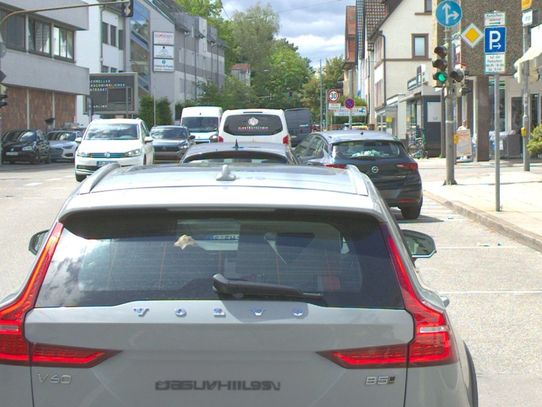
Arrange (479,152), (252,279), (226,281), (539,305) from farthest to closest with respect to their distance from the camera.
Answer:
(479,152), (539,305), (226,281), (252,279)

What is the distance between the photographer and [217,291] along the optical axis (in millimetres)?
7155

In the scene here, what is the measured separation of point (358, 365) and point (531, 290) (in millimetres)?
10895

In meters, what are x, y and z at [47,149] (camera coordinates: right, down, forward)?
(-9.11, -2.20, 63.82)

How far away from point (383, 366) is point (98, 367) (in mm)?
912

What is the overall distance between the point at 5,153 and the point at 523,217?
1441 inches

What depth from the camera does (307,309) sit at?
5.61m

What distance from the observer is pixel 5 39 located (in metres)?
71.1

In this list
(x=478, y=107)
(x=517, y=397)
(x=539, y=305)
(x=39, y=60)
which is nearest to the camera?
(x=517, y=397)

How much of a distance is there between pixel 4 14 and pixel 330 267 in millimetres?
65786

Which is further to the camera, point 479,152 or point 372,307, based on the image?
point 479,152

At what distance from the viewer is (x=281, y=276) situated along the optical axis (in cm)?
678

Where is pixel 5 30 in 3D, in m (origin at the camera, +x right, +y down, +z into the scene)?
(-12.03, -7.80, 70.86)

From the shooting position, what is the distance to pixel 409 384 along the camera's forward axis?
5160 mm

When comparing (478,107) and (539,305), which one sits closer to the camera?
(539,305)

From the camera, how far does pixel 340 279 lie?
6804mm

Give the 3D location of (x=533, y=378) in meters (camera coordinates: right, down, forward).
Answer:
(1.77, 1.17, 10.52)

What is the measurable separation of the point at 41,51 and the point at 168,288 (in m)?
73.3

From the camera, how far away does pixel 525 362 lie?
11.1 m

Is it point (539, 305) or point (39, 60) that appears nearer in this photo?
point (539, 305)

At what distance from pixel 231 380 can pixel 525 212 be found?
68.0 ft

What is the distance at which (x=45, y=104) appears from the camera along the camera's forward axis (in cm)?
7829

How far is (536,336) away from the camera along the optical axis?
41.1 feet
